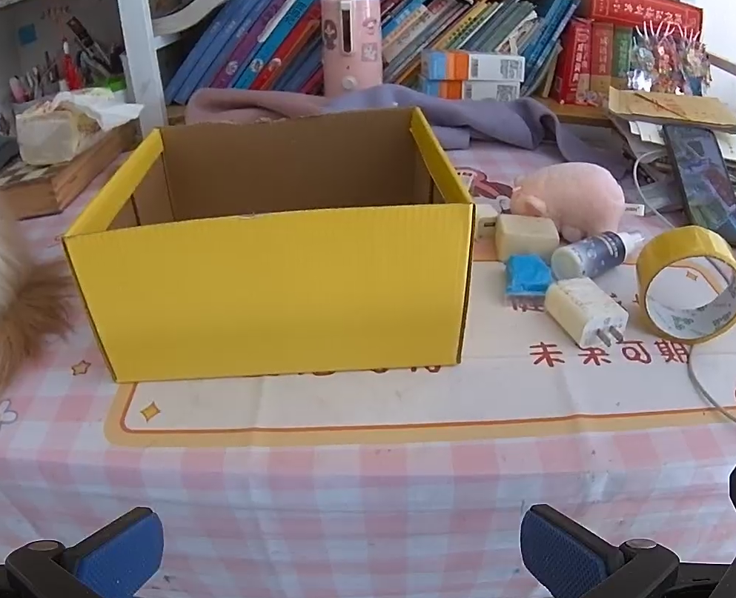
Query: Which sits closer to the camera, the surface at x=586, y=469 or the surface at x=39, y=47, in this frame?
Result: The surface at x=586, y=469.
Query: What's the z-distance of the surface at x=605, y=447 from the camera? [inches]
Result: 12 inches.
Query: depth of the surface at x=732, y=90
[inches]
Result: 31 inches.
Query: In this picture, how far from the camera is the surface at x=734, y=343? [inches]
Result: 15 inches.
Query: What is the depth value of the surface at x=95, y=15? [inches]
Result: 35 inches.
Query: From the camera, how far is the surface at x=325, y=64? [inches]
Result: 30 inches.
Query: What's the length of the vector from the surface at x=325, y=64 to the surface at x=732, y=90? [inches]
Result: 28 inches.
